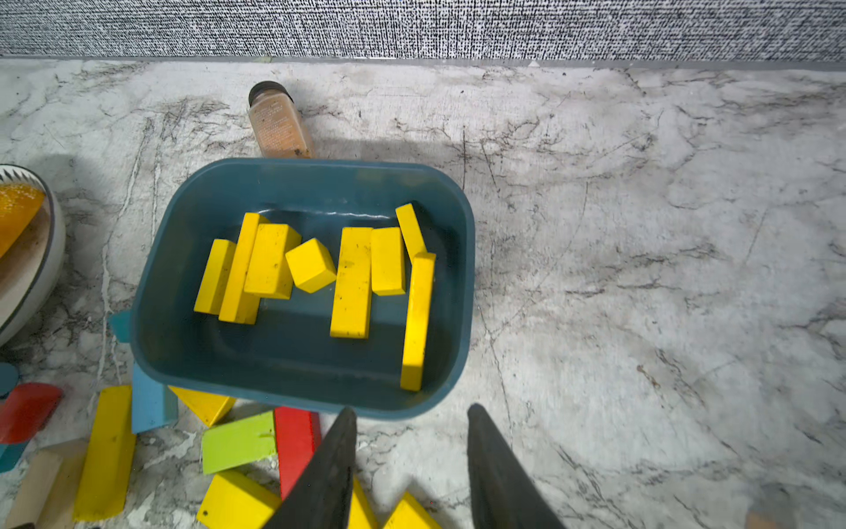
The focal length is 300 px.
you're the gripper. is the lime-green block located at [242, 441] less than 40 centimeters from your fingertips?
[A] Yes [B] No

A

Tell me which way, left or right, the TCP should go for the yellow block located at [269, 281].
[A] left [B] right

A

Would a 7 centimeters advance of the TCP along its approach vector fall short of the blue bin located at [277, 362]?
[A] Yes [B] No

A

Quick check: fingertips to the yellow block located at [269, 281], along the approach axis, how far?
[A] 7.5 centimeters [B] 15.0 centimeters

B

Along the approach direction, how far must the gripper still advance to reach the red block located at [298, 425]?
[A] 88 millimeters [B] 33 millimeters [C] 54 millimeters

A

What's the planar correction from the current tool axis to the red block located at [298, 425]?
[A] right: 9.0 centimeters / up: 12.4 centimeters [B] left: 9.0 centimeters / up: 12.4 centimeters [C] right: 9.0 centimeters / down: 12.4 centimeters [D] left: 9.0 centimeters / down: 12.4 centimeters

D

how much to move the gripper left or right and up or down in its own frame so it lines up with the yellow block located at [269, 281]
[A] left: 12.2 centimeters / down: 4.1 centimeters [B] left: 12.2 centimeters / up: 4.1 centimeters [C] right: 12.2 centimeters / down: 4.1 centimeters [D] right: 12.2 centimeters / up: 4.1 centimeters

A

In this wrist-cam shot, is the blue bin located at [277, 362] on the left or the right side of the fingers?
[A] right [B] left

B

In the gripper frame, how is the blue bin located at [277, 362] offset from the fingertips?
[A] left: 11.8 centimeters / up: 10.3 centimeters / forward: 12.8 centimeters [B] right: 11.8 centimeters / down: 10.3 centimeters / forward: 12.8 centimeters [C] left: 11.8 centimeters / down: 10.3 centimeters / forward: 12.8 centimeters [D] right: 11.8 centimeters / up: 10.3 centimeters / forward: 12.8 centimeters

C

